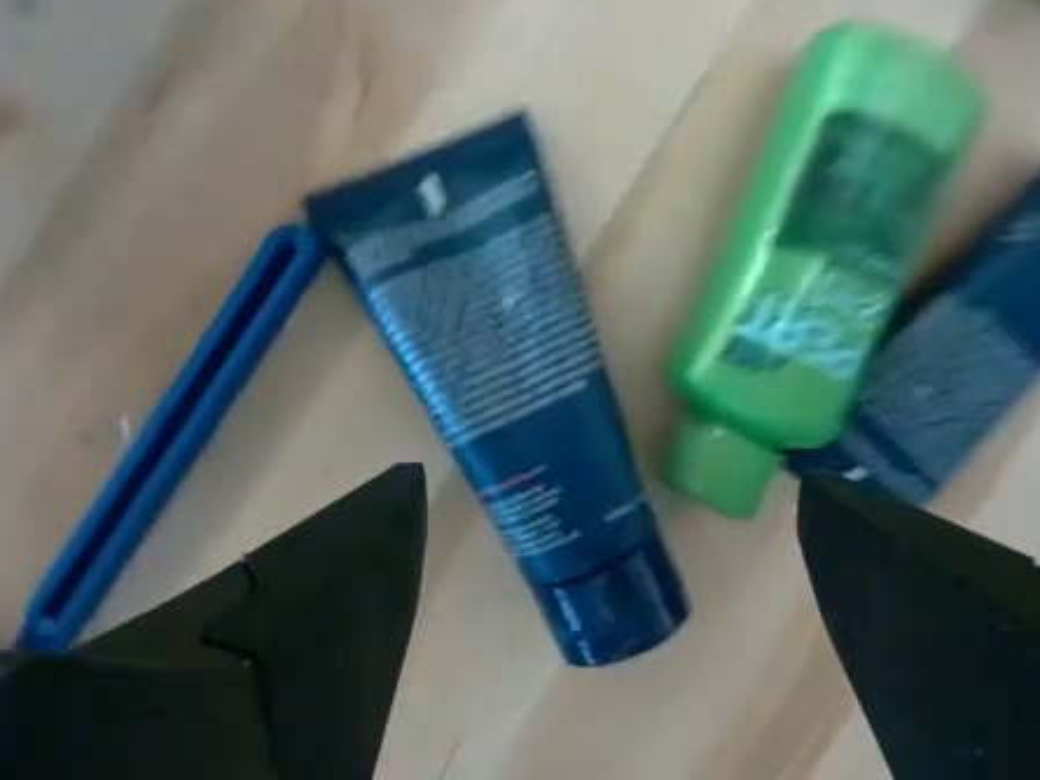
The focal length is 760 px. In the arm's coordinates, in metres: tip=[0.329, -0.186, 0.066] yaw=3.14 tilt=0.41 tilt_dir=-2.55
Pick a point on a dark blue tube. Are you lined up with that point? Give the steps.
Dark blue tube: pixel (503, 384)
Spot straight below the gripper: (548, 454)
Error right in the picture ≈ -0.007 m
Error up in the picture ≈ 0.013 m
Picture right, in the arm's axes = (cos(yaw), sin(yaw)) = (cos(3.14), sin(3.14)) = (-1.000, 0.002)
Picture up, in the arm's axes = (-sin(yaw), cos(yaw)) = (-0.002, -1.000)
Move = error right * picture right + error up * picture up = -0.007 * (-1.000, 0.002) + 0.013 * (-0.002, -1.000) = (0.007, -0.013) m
Goal = tip + move = (0.329, -0.186) + (0.007, -0.013) = (0.336, -0.199) m
Length of the move = sqrt(0.007^2 + (-0.013)^2) = 0.015 m
Lined up (within 0.02 m)? 0.015 < 0.02, so yes
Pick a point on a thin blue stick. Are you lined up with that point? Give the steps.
Thin blue stick: pixel (176, 444)
Spot straight below the gripper: (548, 454)
Error right in the picture ≈ -0.063 m
Error up in the picture ≈ 0.003 m
Picture right, in the arm's axes = (cos(yaw), sin(yaw)) = (cos(3.14), sin(3.14)) = (-1.000, 0.002)
Picture up, in the arm's axes = (-sin(yaw), cos(yaw)) = (-0.002, -1.000)
Move = error right * picture right + error up * picture up = -0.063 * (-1.000, 0.002) + 0.003 * (-0.002, -1.000) = (0.063, -0.003) m
Goal = tip + move = (0.329, -0.186) + (0.063, -0.003) = (0.392, -0.189) m
Length of the move = sqrt(0.063^2 + (-0.003)^2) = 0.063 m
Lined up (within 0.02 m)? 0.063 >= 0.02, so no
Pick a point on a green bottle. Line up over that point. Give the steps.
Green bottle: pixel (819, 290)
Spot straight below the gripper: (548, 454)
Error right in the picture ≈ 0.053 m
Error up in the picture ≈ 0.029 m
Picture right, in the arm's axes = (cos(yaw), sin(yaw)) = (cos(3.14), sin(3.14)) = (-1.000, 0.002)
Picture up, in the arm's axes = (-sin(yaw), cos(yaw)) = (-0.002, -1.000)
Move = error right * picture right + error up * picture up = 0.053 * (-1.000, 0.002) + 0.029 * (-0.002, -1.000) = (-0.053, -0.029) m
Goal = tip + move = (0.329, -0.186) + (-0.053, -0.029) = (0.276, -0.215) m
Length of the move = sqrt((-0.053)^2 + (-0.029)^2) = 0.060 m
Already lined up (within 0.02 m)? 0.060 >= 0.02, so no
